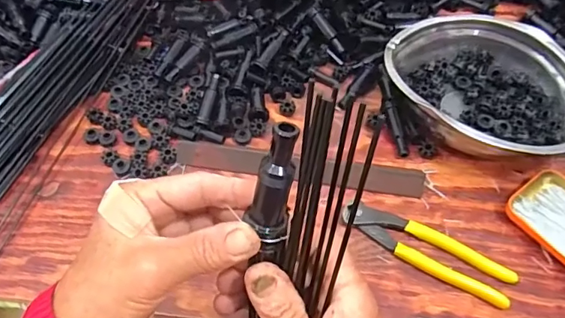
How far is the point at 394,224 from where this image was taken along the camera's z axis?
1.596 feet

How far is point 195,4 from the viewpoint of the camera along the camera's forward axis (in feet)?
2.19

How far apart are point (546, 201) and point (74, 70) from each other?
552 mm

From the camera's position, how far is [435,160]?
54.4 cm

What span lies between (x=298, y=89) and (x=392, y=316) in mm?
277

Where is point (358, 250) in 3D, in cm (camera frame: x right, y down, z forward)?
(7.4, 9.0, 48.2)

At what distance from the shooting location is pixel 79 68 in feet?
1.88

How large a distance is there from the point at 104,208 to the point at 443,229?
35.8cm

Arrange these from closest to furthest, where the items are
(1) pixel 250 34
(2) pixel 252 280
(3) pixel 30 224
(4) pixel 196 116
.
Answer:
(2) pixel 252 280
(3) pixel 30 224
(4) pixel 196 116
(1) pixel 250 34

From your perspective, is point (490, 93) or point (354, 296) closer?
point (354, 296)

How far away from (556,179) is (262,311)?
15.67 inches

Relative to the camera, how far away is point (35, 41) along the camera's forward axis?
0.60 m

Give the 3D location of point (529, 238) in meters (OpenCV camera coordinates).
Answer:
(0.242, 0.079, 0.493)

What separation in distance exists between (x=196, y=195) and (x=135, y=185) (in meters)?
0.04

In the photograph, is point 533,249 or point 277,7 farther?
point 277,7

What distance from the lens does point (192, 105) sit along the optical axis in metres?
0.56

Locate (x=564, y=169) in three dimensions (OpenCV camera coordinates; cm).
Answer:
(30.3, 1.1, 54.1)

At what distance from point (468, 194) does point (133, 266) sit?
396 mm

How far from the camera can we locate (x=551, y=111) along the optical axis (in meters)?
0.56

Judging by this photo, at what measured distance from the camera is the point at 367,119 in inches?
22.33

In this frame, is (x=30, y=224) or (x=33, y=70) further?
(x=33, y=70)

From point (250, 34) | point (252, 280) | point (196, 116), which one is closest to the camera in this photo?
point (252, 280)

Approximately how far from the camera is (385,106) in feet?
1.85
